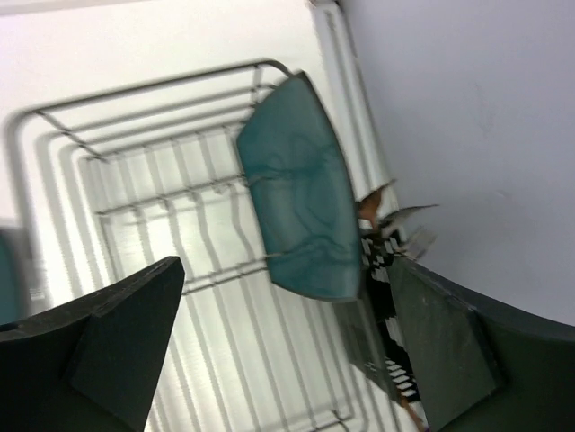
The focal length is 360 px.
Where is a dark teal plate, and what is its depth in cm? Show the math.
Pixel: (290, 155)
Edge pixels: (274, 90), (329, 301)
Apparent size = sqrt((329 - 274)**2 + (301 - 90)**2) = 218 px
Real size ~ 17.6 cm
Depth = focal length * real size / apparent size = 360 * 17.6 / 218 = 29.1 cm
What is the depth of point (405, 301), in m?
0.129
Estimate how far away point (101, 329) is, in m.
0.085
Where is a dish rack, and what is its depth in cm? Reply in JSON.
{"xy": [128, 179], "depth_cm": 40.1}
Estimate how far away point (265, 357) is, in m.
0.409
